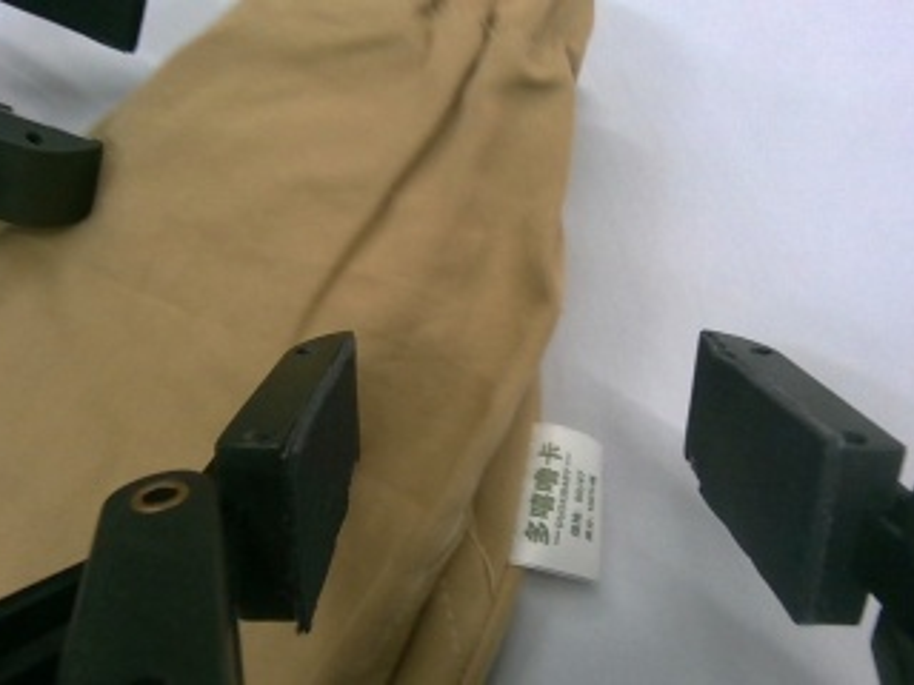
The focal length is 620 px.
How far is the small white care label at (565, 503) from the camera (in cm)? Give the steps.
Physical size: about 2.7 cm
Endpoints: (554, 573), (577, 432)
Apparent size = sqrt((577 - 554)^2 + (573 - 432)^2) = 143 px
Depth = focal length * physical size / apparent size = 620 * 2.7 / 143 = 11.7 cm
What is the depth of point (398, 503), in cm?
10.1
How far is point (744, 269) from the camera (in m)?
0.136
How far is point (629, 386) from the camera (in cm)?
12.8
